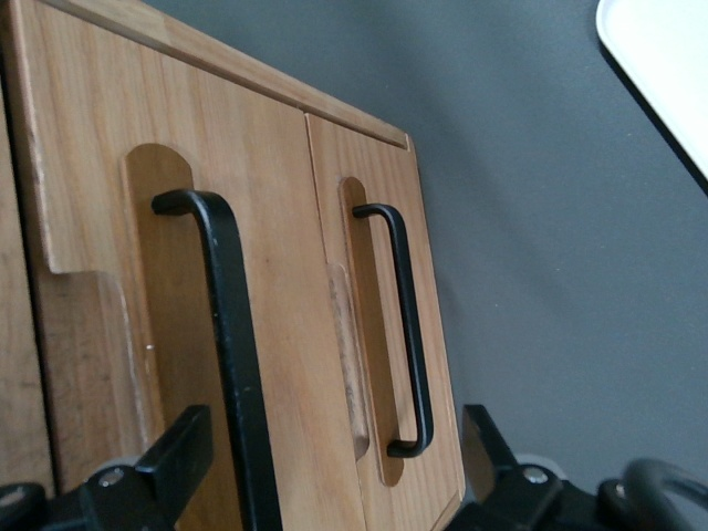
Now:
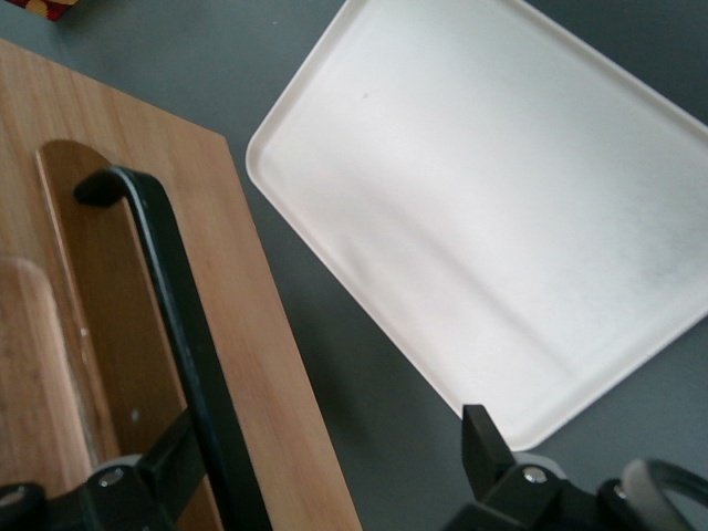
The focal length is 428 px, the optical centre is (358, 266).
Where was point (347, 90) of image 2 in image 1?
out of view
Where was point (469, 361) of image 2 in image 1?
out of view
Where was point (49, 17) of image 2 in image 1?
out of view
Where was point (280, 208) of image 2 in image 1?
[639, 80]
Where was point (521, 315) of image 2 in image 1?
out of view
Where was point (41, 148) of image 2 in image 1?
moved
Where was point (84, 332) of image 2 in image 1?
moved
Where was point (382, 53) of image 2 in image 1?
out of view
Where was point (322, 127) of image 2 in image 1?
out of view
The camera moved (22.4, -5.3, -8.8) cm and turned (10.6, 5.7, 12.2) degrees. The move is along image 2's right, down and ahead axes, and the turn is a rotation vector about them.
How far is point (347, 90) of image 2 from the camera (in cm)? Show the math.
Same point in image 1: out of view, so can't triangulate
Depth ≈ 40.1 cm
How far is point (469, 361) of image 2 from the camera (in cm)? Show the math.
Same point in image 1: out of view, so can't triangulate
Depth ≈ 35.7 cm
